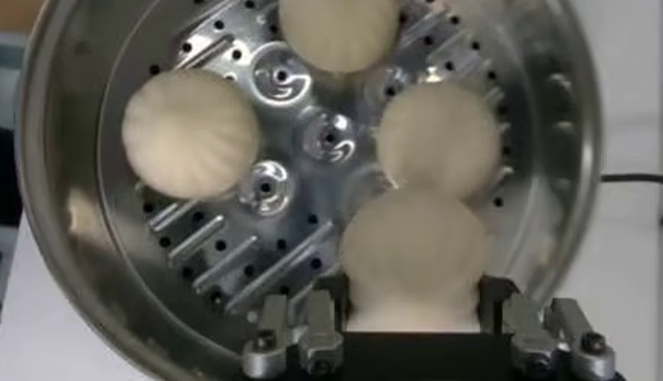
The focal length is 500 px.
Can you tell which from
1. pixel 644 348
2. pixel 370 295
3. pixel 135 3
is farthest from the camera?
pixel 644 348

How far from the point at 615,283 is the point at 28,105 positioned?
0.479 m

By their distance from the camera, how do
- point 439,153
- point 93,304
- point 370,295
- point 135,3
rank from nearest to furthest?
point 370,295 → point 93,304 → point 439,153 → point 135,3

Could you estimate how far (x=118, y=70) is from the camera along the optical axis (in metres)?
0.325

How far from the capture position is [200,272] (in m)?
0.319

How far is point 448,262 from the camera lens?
0.694 feet

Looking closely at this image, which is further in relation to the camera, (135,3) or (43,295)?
(43,295)

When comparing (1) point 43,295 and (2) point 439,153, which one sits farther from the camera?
(1) point 43,295

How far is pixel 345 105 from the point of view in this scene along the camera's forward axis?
32.3cm

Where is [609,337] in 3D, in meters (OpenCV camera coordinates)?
(0.261, 0.139, 0.444)

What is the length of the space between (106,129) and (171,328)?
0.422 ft

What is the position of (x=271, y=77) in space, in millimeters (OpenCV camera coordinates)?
(-38, -74, 328)

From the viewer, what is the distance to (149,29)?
32.8cm

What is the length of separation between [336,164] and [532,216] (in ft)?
0.427

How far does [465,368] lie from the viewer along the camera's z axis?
0.146m

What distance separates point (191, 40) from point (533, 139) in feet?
0.769

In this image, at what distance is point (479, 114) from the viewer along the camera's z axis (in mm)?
281

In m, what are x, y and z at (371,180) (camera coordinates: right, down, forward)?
(0.027, -0.006, 0.318)

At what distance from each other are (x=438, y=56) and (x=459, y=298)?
0.591 ft

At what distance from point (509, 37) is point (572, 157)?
0.102 meters

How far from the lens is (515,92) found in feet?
1.047

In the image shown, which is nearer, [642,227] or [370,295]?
[370,295]

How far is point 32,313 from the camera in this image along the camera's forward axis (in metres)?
0.459
